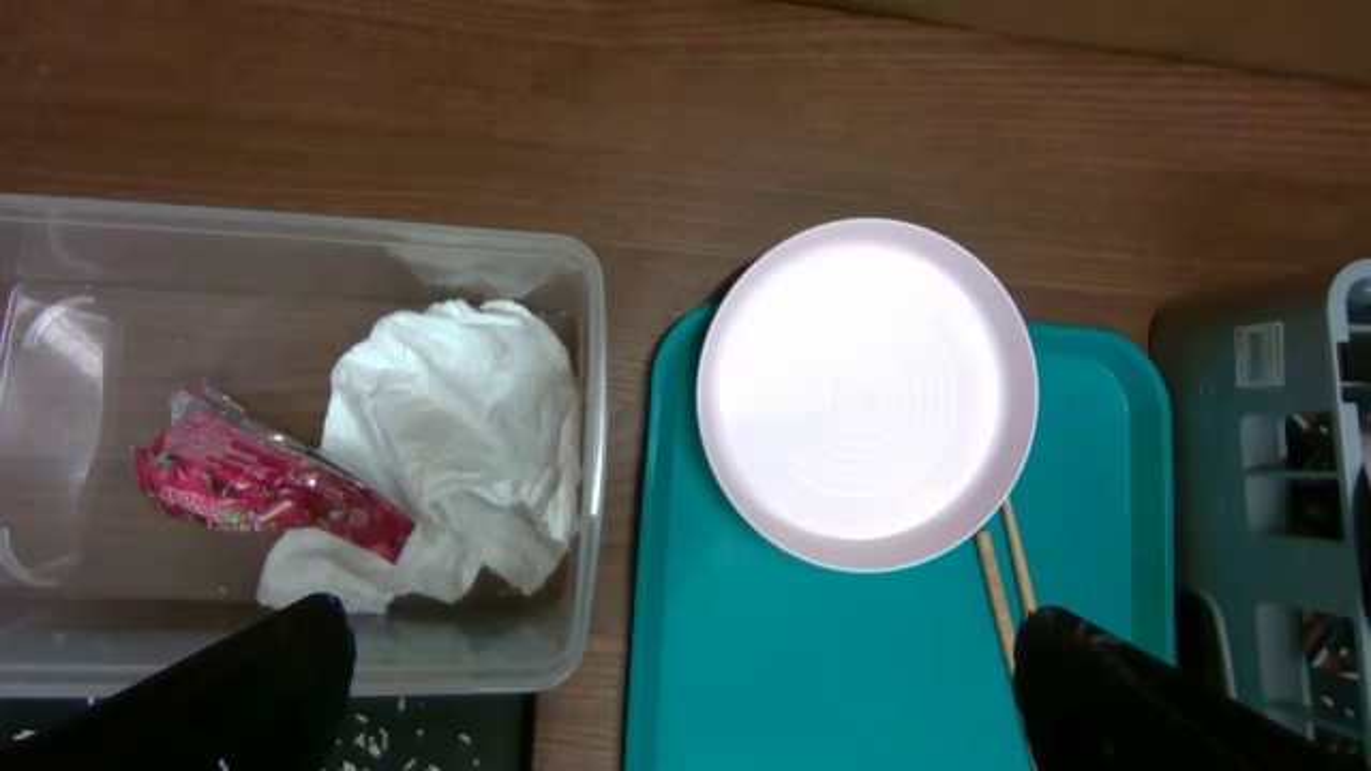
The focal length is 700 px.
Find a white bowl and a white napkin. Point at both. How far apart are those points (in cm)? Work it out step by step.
White bowl: pixel (868, 371), depth ≈ 39.0 cm
White napkin: pixel (455, 416), depth ≈ 34.8 cm
Difference in the image plane ≈ 21.9 cm
Depth difference = 39.0 − 34.8 = 4.2 cm
Straight-line distance = √(difference in the image plane² + depth difference²) = √(21.9² + 4.2²) = 22.3 cm
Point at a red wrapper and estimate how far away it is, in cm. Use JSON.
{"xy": [230, 474], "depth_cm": 32.6}
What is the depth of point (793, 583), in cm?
38.2
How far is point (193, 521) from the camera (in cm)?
34.7
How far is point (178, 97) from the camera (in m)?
0.375
